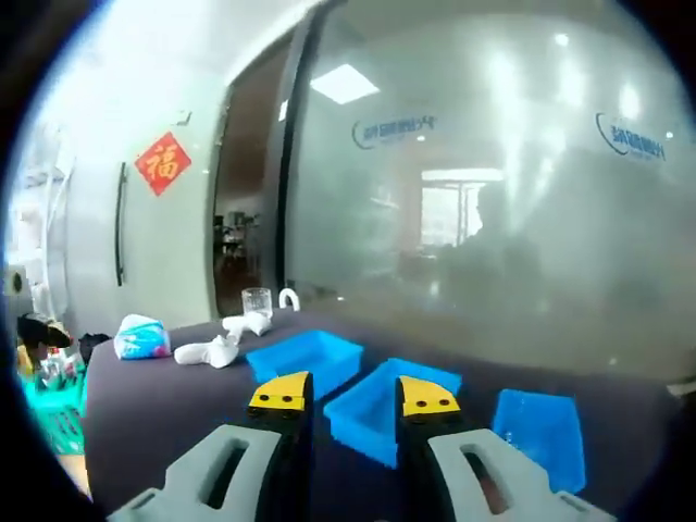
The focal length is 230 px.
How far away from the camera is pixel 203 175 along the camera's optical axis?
1.228 metres

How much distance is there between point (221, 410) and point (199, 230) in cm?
145.7

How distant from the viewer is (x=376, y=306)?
598 mm

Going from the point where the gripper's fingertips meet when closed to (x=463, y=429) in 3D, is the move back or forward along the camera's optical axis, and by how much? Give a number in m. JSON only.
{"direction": "back", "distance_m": 0.071}

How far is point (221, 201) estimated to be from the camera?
1314 mm

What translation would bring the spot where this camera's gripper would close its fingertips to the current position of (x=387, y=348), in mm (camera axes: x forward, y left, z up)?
(356, -50, -120)

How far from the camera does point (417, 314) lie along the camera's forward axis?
532mm

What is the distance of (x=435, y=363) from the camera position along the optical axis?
0.416 metres

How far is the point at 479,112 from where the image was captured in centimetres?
37.5

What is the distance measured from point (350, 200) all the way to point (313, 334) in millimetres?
367

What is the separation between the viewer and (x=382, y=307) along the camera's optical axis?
58.8 centimetres

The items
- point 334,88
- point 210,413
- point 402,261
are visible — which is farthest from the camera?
point 334,88

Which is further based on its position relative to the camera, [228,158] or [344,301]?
[228,158]

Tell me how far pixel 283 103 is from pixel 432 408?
97.6 cm

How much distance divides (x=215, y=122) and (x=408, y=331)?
1.794 m

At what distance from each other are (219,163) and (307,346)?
1540 mm

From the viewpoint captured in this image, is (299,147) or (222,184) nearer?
(299,147)

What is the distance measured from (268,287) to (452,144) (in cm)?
74.8

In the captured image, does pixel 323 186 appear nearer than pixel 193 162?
Yes

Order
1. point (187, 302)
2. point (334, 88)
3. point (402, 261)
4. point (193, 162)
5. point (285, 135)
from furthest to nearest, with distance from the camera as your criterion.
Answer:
point (187, 302)
point (193, 162)
point (285, 135)
point (334, 88)
point (402, 261)

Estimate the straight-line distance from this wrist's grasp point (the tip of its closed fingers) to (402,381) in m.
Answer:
0.032

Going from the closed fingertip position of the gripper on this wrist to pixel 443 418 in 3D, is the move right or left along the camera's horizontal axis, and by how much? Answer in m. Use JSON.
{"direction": "right", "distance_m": 0.019}

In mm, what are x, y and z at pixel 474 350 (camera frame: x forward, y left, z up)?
(453, -260, -186)

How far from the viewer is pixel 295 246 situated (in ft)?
2.520

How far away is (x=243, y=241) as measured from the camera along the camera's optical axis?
1.327 meters

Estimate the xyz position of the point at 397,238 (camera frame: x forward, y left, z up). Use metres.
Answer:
(0.541, -0.090, 0.071)

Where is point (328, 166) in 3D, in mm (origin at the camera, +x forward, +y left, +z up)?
(641, 93, 306)
